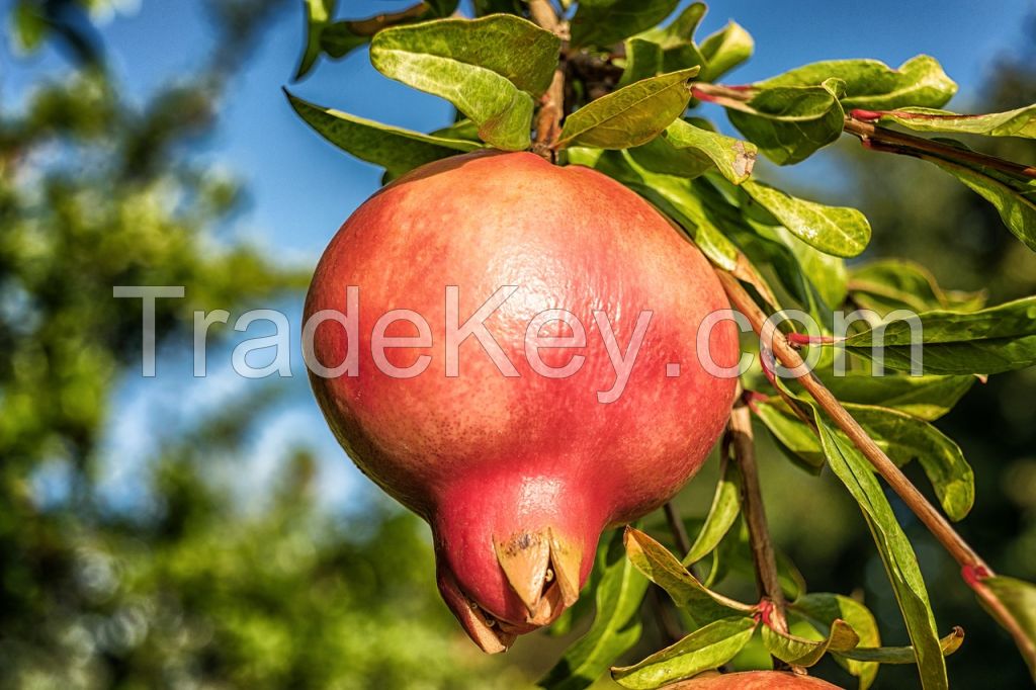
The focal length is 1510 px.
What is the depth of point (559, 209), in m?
0.297
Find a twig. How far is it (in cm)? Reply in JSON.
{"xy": [855, 430], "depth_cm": 30.7}
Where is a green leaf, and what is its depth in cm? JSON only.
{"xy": [877, 82], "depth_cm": 35.7}
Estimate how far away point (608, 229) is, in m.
0.300
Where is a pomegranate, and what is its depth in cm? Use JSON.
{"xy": [519, 368], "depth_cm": 28.7}
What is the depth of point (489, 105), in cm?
30.7
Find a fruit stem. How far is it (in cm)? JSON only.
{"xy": [758, 518], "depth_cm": 34.5}
